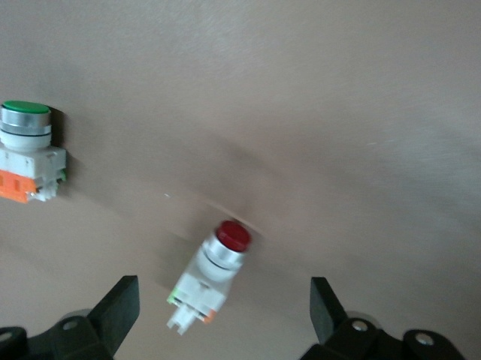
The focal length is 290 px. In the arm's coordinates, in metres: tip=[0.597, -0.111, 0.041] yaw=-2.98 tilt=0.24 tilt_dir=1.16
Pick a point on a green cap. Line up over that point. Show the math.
Green cap: at (26, 107)
Going straight down, the gripper lands at: (231, 269)
Offset right in the image: about -0.132 m
Offset up in the image: about 0.103 m
Image right, in the arm's axes = (cos(yaw), sin(yaw)) = (cos(-2.98), sin(-2.98)) = (-0.987, -0.161)
Image up, in the arm's axes = (-sin(yaw), cos(yaw)) = (0.161, -0.987)
Move = offset right * image right + offset up * image up = -0.132 * (-0.987, -0.161) + 0.103 * (0.161, -0.987) = (0.147, -0.080) m
New position = tip + move = (0.597, -0.111) + (0.147, -0.080) = (0.744, -0.191) m
Distance to move = sqrt(0.147^2 + (-0.080)^2) = 0.167 m
Already lined up (within 0.02 m)? 0.167 >= 0.02, so no
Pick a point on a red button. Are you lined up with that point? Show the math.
Red button: at (213, 270)
Going straight down, the gripper lands at: (231, 269)
Offset right in the image: about -0.011 m
Offset up in the image: about 0.000 m
Image right, in the arm's axes = (cos(yaw), sin(yaw)) = (cos(-2.98), sin(-2.98)) = (-0.987, -0.161)
Image up, in the arm's axes = (-sin(yaw), cos(yaw)) = (0.161, -0.987)
Move = offset right * image right + offset up * image up = -0.011 * (-0.987, -0.161) + 0.000 * (0.161, -0.987) = (0.011, 0.002) m
New position = tip + move = (0.597, -0.111) + (0.011, 0.002) = (0.608, -0.109) m
Distance to move = sqrt(0.011^2 + 0.002^2) = 0.011 m
Lined up (within 0.02 m)? 0.011 < 0.02, so yes
